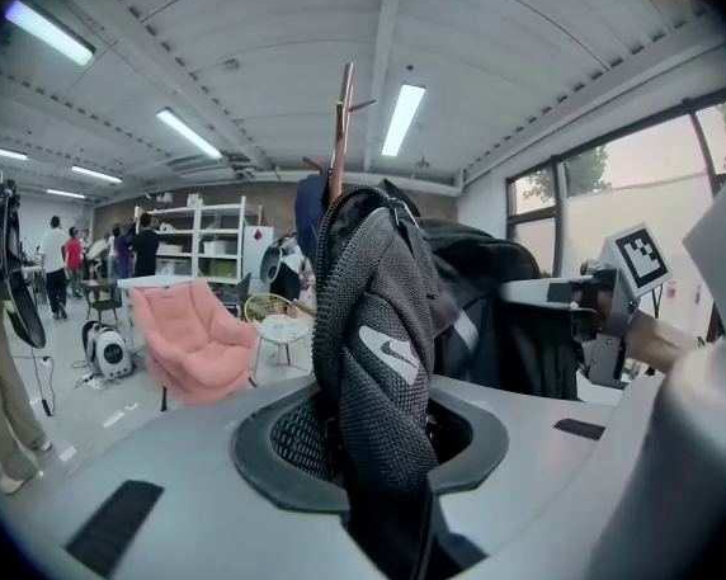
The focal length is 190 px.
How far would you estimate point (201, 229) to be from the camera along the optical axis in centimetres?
297.0

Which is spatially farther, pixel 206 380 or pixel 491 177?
pixel 491 177

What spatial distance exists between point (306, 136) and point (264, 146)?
0.812 m

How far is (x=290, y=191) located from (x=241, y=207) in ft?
3.255

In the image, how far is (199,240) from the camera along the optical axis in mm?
2743

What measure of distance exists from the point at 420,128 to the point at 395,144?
0.544m

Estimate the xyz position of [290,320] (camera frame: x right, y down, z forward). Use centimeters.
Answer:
(-65.9, 28.1, 166.9)

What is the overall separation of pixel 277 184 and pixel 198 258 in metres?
1.992

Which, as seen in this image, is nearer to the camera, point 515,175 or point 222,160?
point 515,175

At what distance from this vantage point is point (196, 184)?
298.7cm

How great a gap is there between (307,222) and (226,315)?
1255 millimetres

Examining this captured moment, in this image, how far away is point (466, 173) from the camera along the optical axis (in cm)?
290.6

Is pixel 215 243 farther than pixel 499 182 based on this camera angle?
Yes

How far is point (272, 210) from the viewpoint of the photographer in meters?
3.233

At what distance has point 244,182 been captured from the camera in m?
3.058

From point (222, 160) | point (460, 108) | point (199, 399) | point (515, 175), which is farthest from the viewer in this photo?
point (222, 160)

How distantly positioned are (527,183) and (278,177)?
4.055 m

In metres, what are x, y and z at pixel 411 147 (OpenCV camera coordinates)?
(0.755, -2.166, 2.446)

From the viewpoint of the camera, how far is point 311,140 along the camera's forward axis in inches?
93.15

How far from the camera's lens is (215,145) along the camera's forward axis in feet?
7.020

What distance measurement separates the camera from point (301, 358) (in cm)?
192.2

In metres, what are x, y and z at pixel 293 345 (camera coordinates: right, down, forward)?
(-0.815, 0.669, 2.169)

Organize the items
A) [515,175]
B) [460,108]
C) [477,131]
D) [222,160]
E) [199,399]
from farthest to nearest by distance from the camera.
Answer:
[222,160] > [515,175] > [477,131] > [460,108] > [199,399]
